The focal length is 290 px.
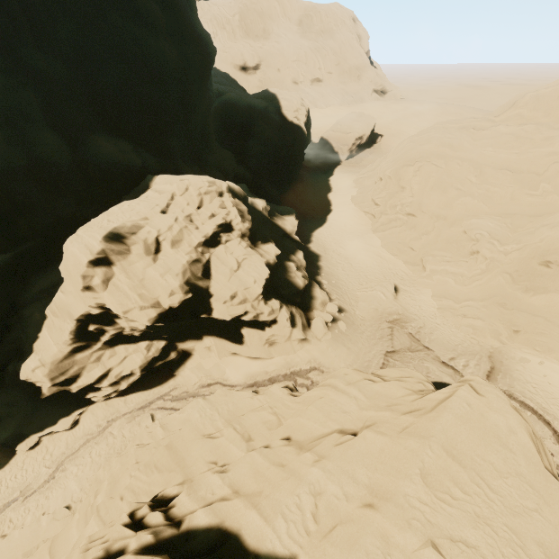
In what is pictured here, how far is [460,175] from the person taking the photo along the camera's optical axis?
1057 inches

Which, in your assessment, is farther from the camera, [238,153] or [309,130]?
[309,130]

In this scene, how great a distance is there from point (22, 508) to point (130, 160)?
23.7 metres

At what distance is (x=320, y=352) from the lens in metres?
21.2

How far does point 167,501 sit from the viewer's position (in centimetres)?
794

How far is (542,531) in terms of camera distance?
18.2 ft

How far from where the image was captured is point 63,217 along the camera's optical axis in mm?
20067

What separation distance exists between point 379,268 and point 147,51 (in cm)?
2899

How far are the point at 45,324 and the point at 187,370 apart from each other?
9196 millimetres

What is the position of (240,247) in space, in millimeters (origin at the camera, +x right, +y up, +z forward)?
(-2678, 2164, 19880)

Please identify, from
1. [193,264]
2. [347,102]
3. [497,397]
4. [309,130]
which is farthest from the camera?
[347,102]

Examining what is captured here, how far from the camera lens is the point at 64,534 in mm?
11082

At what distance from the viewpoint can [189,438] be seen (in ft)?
34.7

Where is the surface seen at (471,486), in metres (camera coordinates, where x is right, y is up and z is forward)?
(4.07, -4.40, 6.07)

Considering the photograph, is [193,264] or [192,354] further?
[192,354]

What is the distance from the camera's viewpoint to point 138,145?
25705 mm

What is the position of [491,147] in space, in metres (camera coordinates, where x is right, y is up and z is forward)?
(19.51, 12.20, 26.76)

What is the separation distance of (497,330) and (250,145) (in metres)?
34.9

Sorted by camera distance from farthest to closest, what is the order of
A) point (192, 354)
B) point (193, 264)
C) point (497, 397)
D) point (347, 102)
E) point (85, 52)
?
point (347, 102), point (85, 52), point (192, 354), point (193, 264), point (497, 397)

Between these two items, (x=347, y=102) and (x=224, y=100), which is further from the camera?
(x=347, y=102)

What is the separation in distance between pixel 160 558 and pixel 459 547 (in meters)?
5.46

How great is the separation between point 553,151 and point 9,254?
132 ft

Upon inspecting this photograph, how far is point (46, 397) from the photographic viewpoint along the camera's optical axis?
17.3 m
